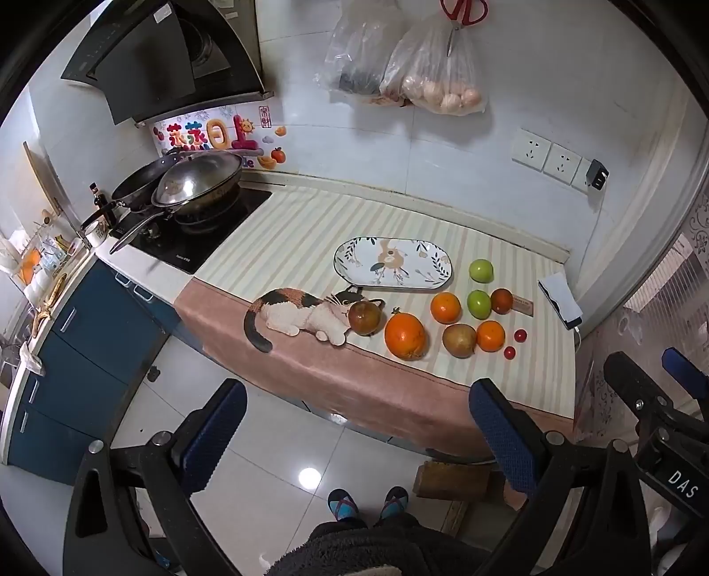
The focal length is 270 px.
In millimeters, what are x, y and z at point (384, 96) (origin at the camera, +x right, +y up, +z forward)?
(59, 427, 450)

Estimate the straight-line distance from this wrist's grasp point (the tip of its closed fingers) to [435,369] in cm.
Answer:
40.4

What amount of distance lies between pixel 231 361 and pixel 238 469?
0.712m

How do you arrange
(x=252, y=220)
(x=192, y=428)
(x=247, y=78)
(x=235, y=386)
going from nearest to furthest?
(x=192, y=428)
(x=235, y=386)
(x=247, y=78)
(x=252, y=220)

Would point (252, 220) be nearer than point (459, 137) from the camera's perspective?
No

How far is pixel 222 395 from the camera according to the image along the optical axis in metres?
0.097

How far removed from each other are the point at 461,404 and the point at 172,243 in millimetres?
917

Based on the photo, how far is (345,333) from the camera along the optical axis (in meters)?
0.542

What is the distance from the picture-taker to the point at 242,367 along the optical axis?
2.192ft

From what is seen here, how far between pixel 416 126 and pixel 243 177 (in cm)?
68.4

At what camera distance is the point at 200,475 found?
0.069 meters

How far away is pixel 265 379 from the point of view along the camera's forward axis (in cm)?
65.9

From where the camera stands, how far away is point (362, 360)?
506 mm

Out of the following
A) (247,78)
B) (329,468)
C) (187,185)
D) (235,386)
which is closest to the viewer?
(235,386)

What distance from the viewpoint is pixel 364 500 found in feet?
3.083

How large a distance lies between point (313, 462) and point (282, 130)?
1294mm

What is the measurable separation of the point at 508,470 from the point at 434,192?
2.501ft

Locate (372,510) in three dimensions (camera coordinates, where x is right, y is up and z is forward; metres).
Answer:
(0.070, -0.902, 0.910)

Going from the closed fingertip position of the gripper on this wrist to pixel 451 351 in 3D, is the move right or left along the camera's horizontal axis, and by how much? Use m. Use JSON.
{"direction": "right", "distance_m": 0.182}

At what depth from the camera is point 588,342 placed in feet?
2.015

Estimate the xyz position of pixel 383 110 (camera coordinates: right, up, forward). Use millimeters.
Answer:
(69, 489, 574)

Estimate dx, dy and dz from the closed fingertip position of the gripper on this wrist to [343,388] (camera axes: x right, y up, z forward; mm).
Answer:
(-24, -130, 358)

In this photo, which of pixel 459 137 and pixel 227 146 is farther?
pixel 227 146

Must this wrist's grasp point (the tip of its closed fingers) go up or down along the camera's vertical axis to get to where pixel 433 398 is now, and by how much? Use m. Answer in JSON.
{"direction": "down", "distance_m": 0.143}

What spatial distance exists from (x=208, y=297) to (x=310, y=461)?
0.856m

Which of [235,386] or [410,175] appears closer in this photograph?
[235,386]

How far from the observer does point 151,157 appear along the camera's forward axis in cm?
94.4
